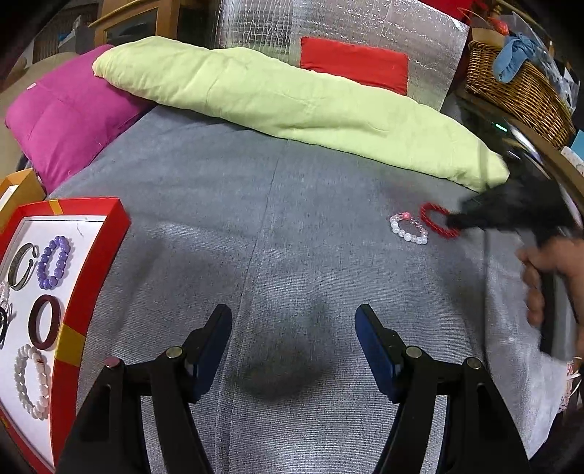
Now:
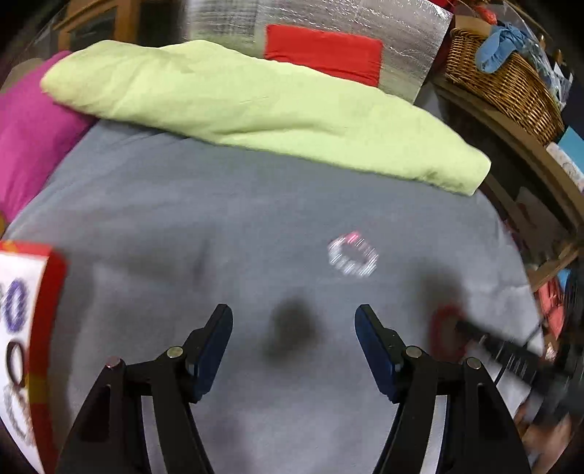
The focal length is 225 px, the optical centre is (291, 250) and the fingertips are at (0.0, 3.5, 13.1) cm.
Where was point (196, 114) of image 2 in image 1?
[258, 108]
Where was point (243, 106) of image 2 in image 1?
[299, 104]
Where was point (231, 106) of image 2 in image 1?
[291, 103]
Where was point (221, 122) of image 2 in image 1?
[282, 117]
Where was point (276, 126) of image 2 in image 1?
[329, 124]
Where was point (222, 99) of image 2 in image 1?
[279, 97]
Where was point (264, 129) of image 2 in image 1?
[318, 127]
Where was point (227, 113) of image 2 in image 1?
[286, 110]
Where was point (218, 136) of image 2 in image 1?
[276, 129]
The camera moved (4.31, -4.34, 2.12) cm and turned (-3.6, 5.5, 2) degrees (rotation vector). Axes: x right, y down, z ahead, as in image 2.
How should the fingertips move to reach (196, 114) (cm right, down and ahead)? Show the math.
Same point in image 1: (258, 108)
Lens distortion: too large to triangulate
Depth by eye ~ 23.4 cm
Right of the camera ~ -12.4 cm
Down from the camera ~ -17.8 cm
From the fingertips = (right, down, depth) - fingertips = (-12.4, -17.8, 23.4) - (0.0, 3.5, 13.1) = (-12.4, -21.3, 10.3) cm
Would the fingertips close on that exact spot? no
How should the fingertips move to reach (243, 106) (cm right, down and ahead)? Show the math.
Same point in image 1: (299, 104)
Lens distortion: too large to triangulate
Depth by eye ~ 24.0 cm
Right of the camera ~ -6.2 cm
Down from the camera ~ -18.6 cm
From the fingertips = (right, down, depth) - fingertips = (-6.2, -18.6, 24.0) - (0.0, 3.5, 13.1) = (-6.2, -22.1, 10.9) cm
Would the fingertips close on that exact spot? no
